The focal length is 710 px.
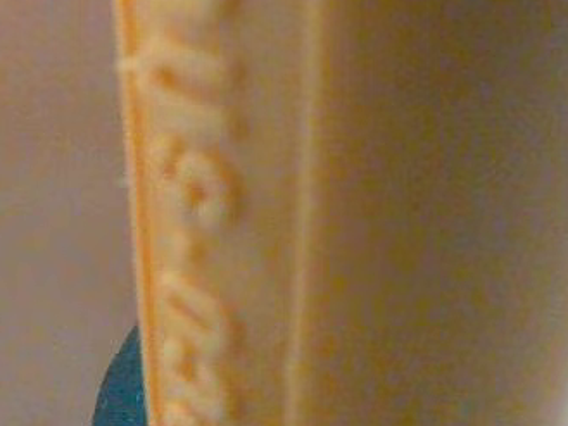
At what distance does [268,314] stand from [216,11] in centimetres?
2.4

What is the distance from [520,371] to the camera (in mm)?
58

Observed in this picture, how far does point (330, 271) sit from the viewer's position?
0.053 m

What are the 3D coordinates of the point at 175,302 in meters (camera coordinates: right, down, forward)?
(-0.010, 0.008, 0.061)

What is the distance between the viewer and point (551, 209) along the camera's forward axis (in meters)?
0.052

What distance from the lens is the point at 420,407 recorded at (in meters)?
0.058

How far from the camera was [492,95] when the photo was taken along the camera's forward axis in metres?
0.047

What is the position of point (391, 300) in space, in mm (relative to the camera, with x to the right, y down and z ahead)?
(8, 7, 54)

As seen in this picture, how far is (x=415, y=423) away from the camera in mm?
59

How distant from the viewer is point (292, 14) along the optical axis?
4.6 cm

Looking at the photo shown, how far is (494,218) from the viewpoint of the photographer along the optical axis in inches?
2.02

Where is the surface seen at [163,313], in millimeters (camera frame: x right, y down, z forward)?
(-11, 9, 63)

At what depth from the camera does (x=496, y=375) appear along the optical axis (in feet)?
0.189

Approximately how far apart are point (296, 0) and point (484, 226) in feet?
0.069
